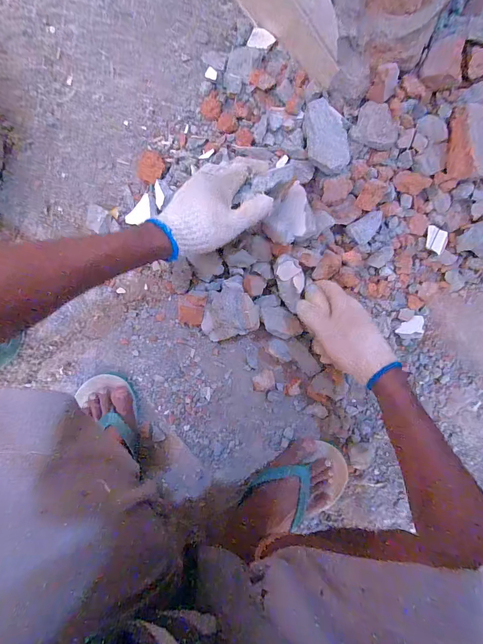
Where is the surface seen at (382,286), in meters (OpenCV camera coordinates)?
(0.234, -0.059, 0.523)

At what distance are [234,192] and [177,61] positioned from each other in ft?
0.913

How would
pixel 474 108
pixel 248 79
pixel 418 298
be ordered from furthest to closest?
pixel 418 298 → pixel 248 79 → pixel 474 108

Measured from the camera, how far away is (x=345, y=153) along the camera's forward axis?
43.9cm

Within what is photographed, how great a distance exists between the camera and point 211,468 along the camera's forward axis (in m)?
0.562

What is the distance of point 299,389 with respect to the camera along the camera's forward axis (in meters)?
0.545

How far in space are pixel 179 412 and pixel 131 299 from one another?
211 millimetres

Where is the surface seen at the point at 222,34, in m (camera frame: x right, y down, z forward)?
(-0.029, -0.444, 0.487)

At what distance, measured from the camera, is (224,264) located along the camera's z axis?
1.581 ft

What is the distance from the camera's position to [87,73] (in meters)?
0.497

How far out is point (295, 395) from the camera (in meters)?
0.548

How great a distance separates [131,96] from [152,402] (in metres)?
0.502

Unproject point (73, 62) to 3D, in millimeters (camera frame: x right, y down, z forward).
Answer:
(-265, -408, 495)

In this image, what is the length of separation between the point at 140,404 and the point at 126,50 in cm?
57.1

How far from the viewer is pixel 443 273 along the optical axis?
0.515 metres

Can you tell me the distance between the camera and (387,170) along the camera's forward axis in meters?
0.458

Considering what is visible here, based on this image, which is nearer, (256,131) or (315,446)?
(256,131)

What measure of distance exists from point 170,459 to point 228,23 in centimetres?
71.3

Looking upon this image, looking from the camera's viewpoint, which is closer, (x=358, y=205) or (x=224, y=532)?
(x=358, y=205)

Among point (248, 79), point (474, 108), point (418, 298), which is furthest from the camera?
point (418, 298)

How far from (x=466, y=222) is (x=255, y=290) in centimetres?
33.1

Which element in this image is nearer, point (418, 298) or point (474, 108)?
point (474, 108)

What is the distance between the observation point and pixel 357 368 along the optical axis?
1.291 feet
